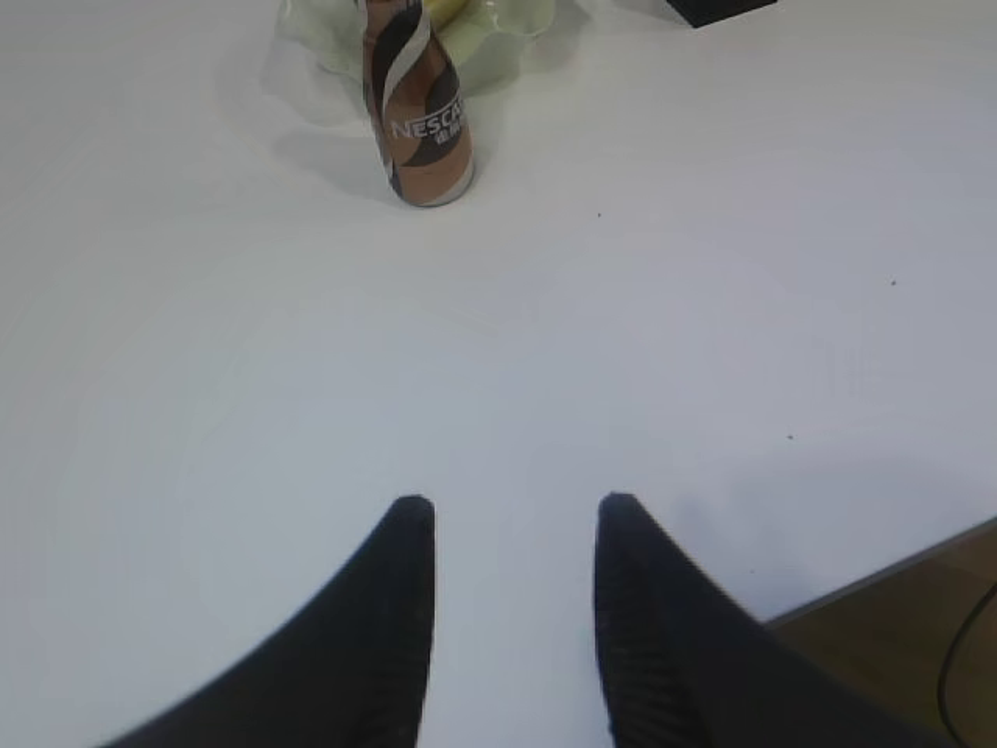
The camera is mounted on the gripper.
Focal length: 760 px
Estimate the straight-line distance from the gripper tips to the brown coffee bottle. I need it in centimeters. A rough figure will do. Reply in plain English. approx 36 centimetres
